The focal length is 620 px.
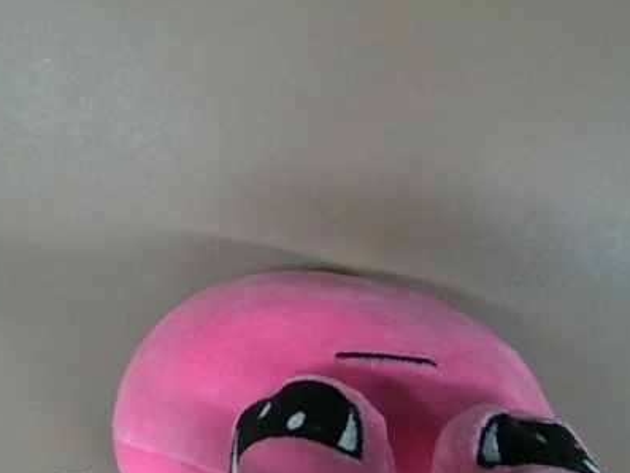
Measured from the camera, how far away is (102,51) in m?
0.301

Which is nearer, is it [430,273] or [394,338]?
[394,338]

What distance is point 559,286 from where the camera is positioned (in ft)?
1.087

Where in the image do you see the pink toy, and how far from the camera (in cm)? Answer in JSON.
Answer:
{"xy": [356, 442], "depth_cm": 15.6}

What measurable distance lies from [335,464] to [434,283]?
18.8 centimetres

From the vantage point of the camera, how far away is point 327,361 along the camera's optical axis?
205mm

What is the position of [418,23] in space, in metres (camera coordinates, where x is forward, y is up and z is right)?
(0.310, 0.104, 0.051)

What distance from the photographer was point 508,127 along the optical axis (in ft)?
1.047

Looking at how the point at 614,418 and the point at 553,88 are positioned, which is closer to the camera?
the point at 553,88

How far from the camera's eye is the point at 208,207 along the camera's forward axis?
31.3cm

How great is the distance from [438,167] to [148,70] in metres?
0.152

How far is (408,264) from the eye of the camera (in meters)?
0.324

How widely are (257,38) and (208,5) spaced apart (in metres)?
0.028

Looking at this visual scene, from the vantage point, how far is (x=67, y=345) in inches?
12.46

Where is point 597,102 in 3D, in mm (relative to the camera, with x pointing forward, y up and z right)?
(321, 69, 145)

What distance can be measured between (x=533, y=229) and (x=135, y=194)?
0.680 feet

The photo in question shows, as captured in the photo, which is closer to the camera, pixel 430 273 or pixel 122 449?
pixel 122 449

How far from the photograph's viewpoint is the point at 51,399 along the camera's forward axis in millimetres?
319
